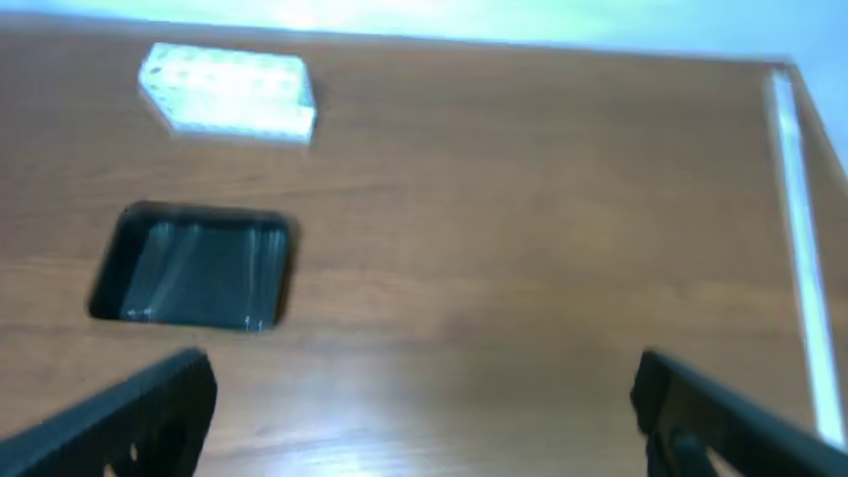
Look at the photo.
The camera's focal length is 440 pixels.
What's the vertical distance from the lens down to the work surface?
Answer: Around 466 mm
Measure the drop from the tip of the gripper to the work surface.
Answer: Around 363 mm
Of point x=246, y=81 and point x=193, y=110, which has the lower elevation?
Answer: Point x=193, y=110
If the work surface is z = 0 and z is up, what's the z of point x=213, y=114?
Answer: Around 24 mm
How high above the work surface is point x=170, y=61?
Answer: Around 88 mm
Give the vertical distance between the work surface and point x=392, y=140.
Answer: Around 0 mm
